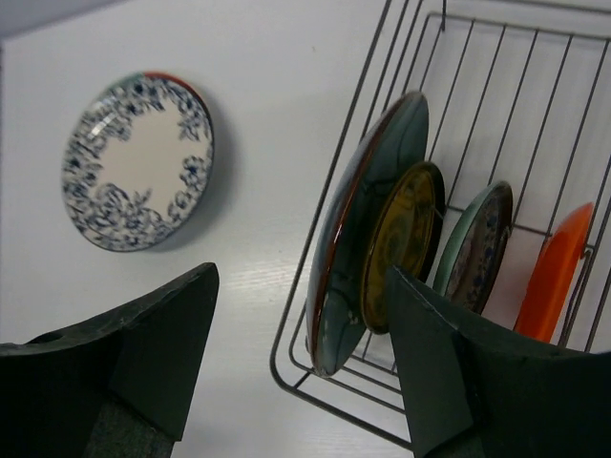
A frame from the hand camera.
What about the orange plate at <560, 253>, within 11 cm of the jaw tips? Write 1 for yes and 0 for no.
0
What about the mustard-yellow plate at <408, 229>, within 40 cm of the jaw tips? Write 1 for yes and 0 for no.
1
What about the large dark teal plate at <393, 145>, within 20 cm of the jaw tips? Write 1 for yes and 0 for no.
1
